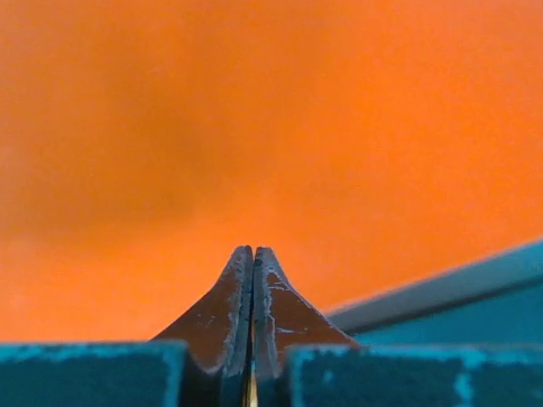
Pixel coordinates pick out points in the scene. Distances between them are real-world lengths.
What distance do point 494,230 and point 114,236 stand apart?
145 millimetres

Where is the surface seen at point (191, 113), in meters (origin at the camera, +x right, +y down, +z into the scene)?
(-0.028, -0.031, 0.164)

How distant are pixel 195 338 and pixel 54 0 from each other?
4.97 inches

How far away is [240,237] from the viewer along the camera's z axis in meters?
0.173

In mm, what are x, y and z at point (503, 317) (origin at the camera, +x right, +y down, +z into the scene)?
(136, 68, 287)

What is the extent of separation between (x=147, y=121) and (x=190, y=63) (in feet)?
0.080

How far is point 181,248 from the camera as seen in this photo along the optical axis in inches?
6.66

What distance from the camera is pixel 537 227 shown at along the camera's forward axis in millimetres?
196

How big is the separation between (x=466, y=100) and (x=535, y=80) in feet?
0.099

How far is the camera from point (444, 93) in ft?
0.595

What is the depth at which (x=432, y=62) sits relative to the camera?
0.179 metres

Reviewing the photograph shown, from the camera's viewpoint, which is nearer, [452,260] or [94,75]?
[94,75]

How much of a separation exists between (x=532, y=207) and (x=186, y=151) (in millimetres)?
138

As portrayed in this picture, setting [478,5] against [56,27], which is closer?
[56,27]

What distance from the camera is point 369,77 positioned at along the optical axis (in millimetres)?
175

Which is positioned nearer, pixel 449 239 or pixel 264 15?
pixel 264 15

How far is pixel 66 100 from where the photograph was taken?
0.154 m

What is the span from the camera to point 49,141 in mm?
155

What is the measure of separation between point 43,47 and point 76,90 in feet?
0.054

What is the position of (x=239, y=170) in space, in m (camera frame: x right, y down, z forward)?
(-0.012, -0.011, 0.171)

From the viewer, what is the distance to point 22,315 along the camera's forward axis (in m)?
0.159
